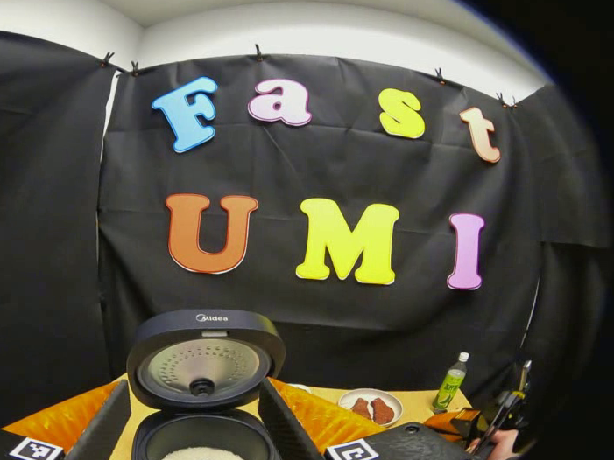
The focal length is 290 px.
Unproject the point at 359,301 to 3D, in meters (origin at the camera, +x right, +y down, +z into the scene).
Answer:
(0.193, 0.267, 0.937)

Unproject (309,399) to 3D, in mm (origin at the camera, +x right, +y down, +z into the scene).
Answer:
(9, 93, 116)

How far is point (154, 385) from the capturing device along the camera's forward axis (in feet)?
1.033

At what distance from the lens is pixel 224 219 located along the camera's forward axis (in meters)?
0.959

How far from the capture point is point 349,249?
3.156ft

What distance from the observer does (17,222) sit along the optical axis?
0.512 meters

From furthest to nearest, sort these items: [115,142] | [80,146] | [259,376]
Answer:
1. [115,142]
2. [80,146]
3. [259,376]

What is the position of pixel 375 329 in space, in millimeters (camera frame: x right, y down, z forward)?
(260, 369, 905)

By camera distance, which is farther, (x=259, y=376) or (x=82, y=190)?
(x=82, y=190)

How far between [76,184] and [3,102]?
0.485 meters

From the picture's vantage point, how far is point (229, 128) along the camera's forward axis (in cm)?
97.3

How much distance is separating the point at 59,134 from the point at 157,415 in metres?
1.065

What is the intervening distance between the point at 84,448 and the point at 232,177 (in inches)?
39.08

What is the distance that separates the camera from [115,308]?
2.889 ft

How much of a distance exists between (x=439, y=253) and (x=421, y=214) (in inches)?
6.22

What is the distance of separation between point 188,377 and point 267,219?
690 mm

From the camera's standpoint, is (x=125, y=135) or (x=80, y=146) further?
(x=125, y=135)

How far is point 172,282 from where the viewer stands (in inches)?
36.26

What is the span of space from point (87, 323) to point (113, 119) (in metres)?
1.011

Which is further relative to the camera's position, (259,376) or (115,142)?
(115,142)

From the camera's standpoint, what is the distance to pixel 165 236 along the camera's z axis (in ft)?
3.069

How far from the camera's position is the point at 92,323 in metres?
0.790

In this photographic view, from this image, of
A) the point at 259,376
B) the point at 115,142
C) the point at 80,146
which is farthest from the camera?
the point at 115,142
